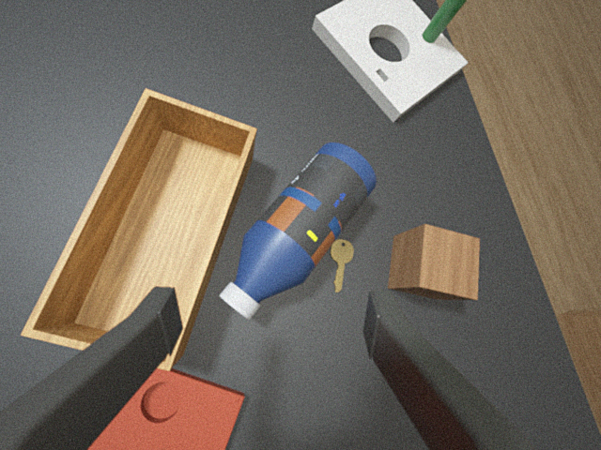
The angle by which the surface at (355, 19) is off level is 0°.
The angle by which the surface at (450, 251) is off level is 0°.
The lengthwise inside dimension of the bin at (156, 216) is 18 cm.
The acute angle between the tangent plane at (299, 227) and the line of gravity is 88°.
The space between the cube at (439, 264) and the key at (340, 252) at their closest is 4 cm.
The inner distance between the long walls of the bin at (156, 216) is 8 cm.
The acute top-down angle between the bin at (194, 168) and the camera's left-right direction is 75°.
